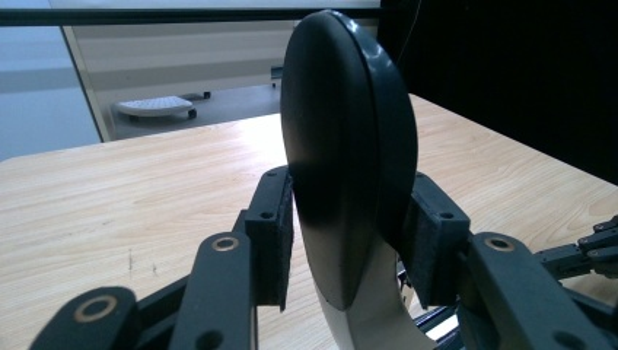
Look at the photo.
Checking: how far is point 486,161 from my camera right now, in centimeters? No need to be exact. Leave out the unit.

52

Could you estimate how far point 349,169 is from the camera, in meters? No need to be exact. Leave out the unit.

0.08

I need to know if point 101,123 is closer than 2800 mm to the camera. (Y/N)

Y

